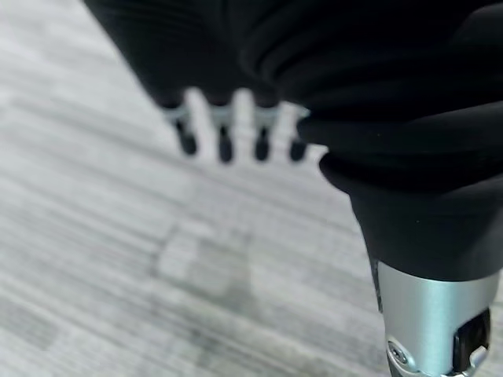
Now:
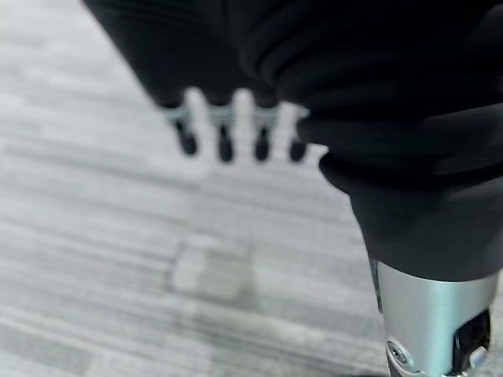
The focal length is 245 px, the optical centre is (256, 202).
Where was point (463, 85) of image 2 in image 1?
on the gripper
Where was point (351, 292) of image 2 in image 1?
[354, 311]
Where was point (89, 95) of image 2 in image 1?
[107, 57]
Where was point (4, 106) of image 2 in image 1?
[20, 56]
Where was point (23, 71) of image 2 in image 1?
[46, 25]
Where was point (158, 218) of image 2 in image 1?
[155, 195]
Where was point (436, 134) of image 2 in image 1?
on the gripper
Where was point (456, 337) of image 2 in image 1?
on the gripper
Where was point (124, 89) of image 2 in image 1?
hidden
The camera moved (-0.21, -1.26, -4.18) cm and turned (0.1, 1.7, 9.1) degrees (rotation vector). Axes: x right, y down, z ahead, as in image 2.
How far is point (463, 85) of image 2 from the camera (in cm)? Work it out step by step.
Same point in image 1: it moves with the camera, so can't triangulate
Estimated depth ≈ 5.7 cm
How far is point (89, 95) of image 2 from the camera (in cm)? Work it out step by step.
Same point in image 1: (107, 57)
Lens distortion: small
Without the rotation = (107, 57) rotated by (-0.1, -1.7, -9.1) degrees = (75, 81)
Disparity in x = 75 − 89 = -14 px
Pixels from centre = 75 − 256 = -181 px
Depth = (focal length × move right − pixels from centre × move ahead) ÷ disparity = (245 × (-0.21) − (-181) × (-4.18)) ÷ (-14) = (-51.45 − 756.58) ÷ (-14) = -808.03 ÷ (-14) = 57.7 cm
